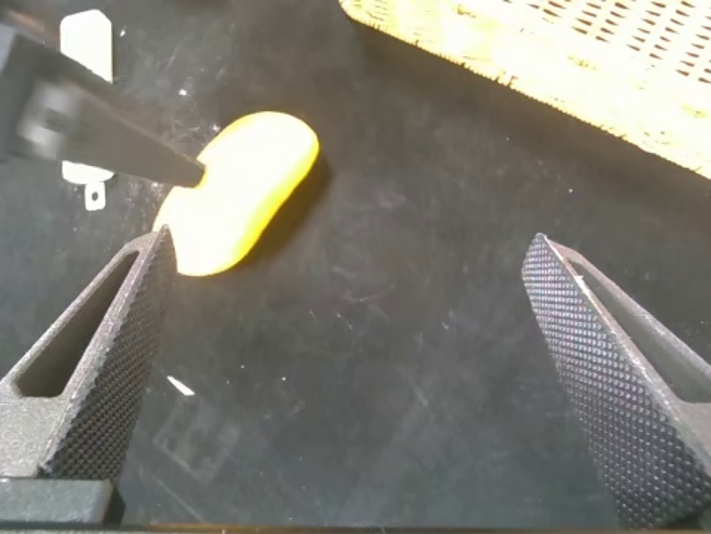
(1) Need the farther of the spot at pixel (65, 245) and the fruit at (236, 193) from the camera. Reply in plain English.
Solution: The spot at pixel (65, 245) is further away.
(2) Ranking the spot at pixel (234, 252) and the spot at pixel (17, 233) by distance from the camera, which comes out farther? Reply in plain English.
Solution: The spot at pixel (17, 233) is further away.
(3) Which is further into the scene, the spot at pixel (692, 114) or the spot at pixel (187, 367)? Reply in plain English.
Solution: Looks like the spot at pixel (187, 367).
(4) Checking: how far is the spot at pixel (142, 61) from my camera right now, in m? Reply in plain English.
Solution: Depth: 0.343 metres.
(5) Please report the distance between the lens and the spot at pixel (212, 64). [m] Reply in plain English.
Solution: I'd say 0.332 metres.
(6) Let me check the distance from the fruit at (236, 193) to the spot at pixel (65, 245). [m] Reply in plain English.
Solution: Around 0.163 metres, point to point.
